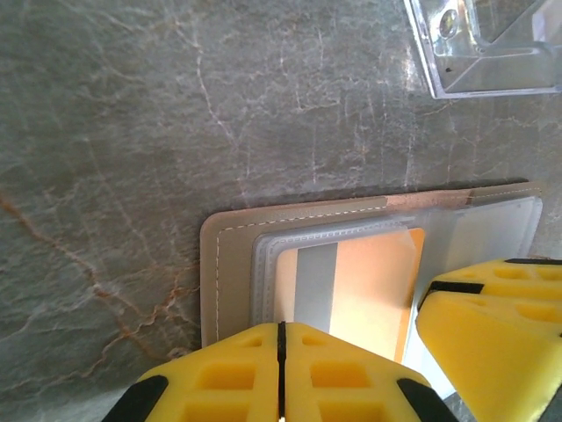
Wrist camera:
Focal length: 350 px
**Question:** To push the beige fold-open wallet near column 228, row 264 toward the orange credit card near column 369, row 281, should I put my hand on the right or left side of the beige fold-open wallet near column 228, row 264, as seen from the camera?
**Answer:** left

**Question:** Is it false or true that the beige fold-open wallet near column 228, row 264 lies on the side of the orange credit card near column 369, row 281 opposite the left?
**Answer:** false

